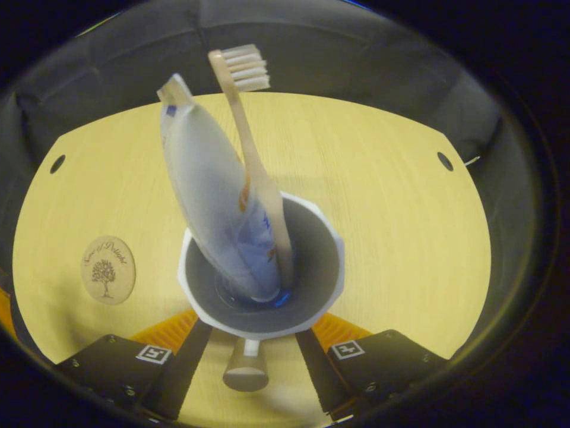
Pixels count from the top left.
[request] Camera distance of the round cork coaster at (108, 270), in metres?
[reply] 0.137 metres
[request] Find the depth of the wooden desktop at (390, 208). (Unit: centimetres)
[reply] 22.6 centimetres
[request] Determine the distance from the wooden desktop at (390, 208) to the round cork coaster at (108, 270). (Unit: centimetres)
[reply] 35.8 centimetres
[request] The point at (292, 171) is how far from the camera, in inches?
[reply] 8.8 inches
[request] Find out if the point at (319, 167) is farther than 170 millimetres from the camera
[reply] Yes
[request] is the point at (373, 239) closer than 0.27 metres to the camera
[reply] Yes
